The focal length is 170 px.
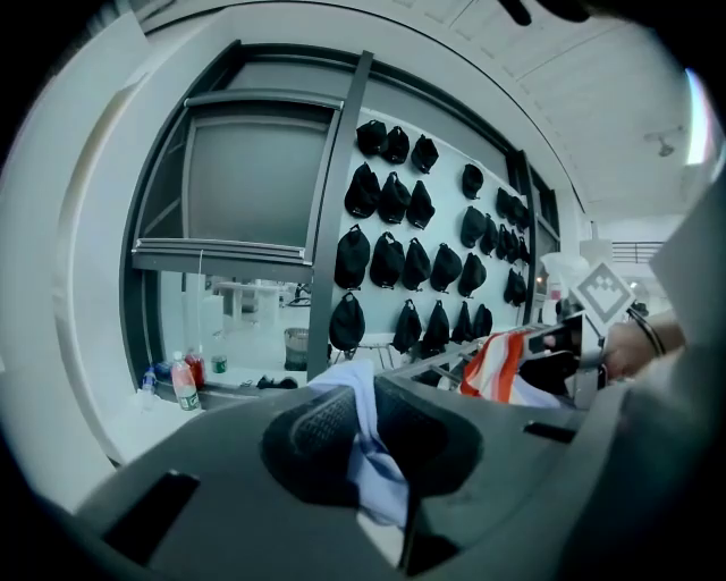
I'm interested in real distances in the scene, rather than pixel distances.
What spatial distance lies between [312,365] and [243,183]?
0.927 meters

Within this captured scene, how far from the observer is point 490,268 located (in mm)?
1038

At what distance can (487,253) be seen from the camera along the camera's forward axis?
3.270 ft

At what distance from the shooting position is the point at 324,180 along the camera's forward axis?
58.2 centimetres

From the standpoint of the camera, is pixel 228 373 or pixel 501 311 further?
pixel 501 311

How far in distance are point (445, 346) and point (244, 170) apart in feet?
4.719

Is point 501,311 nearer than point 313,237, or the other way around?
point 313,237

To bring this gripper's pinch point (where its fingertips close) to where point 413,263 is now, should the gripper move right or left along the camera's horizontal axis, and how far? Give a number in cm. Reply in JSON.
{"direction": "right", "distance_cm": 20.1}

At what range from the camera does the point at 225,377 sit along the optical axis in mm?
717

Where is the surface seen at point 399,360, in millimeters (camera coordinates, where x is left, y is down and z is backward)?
(-184, 375, -890)

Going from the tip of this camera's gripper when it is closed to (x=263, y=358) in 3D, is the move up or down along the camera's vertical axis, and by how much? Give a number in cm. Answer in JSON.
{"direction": "down", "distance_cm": 30.3}

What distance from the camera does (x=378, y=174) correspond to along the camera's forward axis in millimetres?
747

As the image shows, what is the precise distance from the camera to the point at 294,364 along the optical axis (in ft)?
2.723

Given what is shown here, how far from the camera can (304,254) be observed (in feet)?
1.974

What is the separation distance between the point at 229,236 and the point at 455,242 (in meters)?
1.249

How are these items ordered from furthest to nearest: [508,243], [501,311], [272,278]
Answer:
[501,311]
[508,243]
[272,278]

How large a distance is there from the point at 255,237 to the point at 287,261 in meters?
0.365

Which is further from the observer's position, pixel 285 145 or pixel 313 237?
pixel 285 145

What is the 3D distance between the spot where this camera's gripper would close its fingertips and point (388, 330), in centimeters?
74.1

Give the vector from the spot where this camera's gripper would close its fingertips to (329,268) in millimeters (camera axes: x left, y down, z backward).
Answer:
(140, -139, -495)

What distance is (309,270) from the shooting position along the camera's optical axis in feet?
1.997

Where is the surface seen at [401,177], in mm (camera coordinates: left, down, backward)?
(-182, -597, -786)

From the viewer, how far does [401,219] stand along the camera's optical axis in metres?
0.779

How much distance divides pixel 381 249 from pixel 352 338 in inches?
15.86

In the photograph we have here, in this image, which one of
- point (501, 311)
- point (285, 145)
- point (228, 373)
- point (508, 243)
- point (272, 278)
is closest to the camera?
point (272, 278)

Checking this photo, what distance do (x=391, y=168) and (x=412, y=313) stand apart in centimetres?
75.2

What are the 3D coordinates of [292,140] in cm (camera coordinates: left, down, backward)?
(37.5, -77.1, -65.7)
